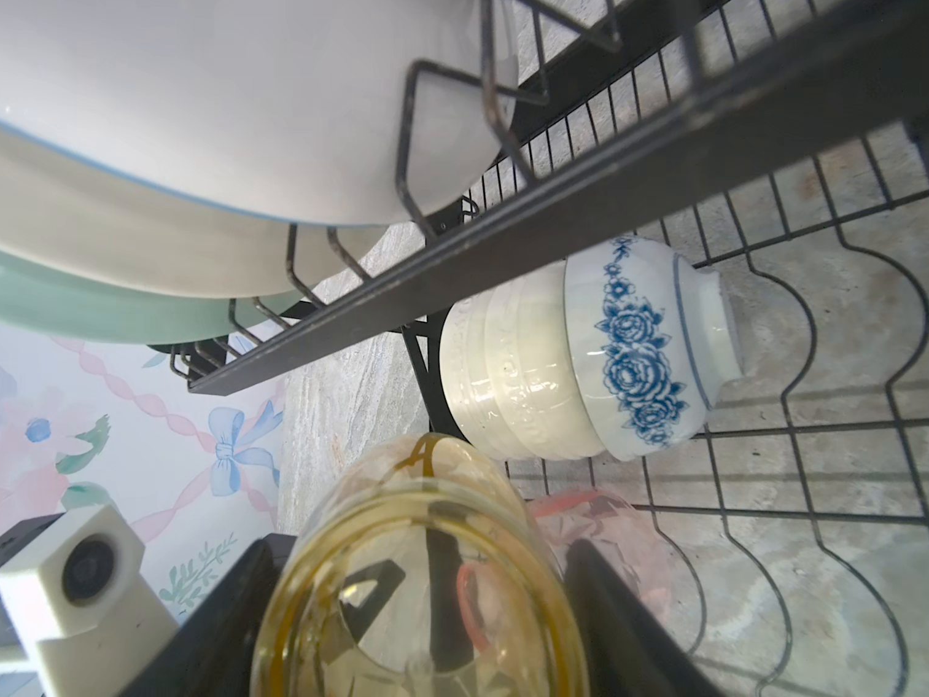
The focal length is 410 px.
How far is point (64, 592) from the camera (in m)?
0.152
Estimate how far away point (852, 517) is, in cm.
19.5
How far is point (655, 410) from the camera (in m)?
0.182
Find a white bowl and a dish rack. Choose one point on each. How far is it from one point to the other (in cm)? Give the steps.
White bowl: at (648, 317), depth ≈ 17.8 cm
Dish rack: at (616, 153), depth ≈ 5.2 cm
Difference across the image ≈ 7.7 cm
Depth difference = 17.8 − 5.2 = 12.6 cm
Distance = √(difference across the image² + depth difference²) = √(7.7² + 12.6²) = 14.8 cm
